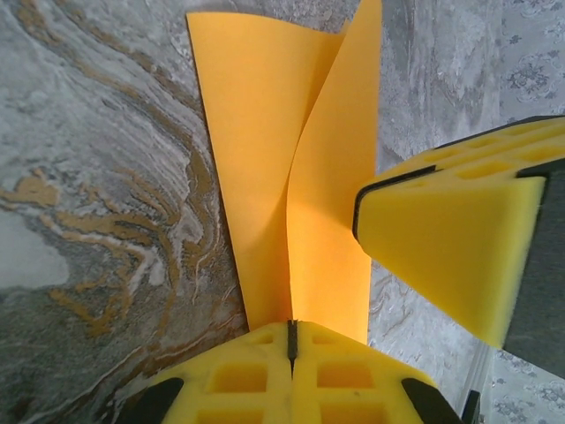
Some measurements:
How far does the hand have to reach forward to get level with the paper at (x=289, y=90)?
3.0 cm

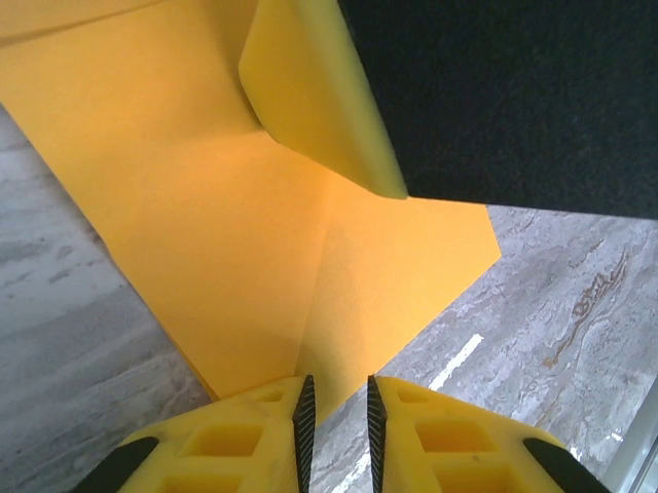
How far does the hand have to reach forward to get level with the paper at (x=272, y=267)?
0.9 cm

